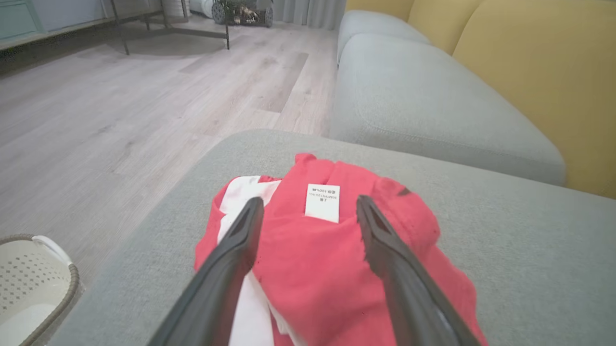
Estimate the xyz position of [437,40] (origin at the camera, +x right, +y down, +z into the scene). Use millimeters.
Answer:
(838, -927, 1486)

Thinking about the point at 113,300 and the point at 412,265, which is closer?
the point at 412,265

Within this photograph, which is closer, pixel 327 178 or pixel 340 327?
pixel 340 327

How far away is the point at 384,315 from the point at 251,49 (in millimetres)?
2272

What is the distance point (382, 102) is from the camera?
586 mm

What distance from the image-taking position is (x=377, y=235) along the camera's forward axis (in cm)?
8.0

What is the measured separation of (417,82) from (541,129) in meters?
0.399

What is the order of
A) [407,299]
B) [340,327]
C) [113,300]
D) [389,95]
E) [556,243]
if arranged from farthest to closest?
[389,95] → [556,243] → [113,300] → [340,327] → [407,299]

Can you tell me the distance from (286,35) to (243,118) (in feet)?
6.361

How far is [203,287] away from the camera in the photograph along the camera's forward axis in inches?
2.52

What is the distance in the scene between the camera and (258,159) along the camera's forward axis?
1.115 feet

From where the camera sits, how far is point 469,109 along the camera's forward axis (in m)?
0.595

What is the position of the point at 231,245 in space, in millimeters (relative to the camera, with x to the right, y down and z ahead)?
(-26, 21, 79)

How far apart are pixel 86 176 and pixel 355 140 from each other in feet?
2.877

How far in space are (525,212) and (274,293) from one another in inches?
13.88

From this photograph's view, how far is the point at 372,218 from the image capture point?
8.8cm

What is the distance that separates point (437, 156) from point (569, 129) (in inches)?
16.60

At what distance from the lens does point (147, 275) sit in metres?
0.207

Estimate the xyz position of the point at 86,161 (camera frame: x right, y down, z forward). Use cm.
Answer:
(-78.4, -8.0, 80.4)

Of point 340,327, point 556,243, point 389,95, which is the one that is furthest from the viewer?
point 389,95

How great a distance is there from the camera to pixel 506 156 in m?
0.520

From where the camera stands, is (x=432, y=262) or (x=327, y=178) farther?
(x=327, y=178)

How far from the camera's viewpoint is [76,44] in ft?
5.280
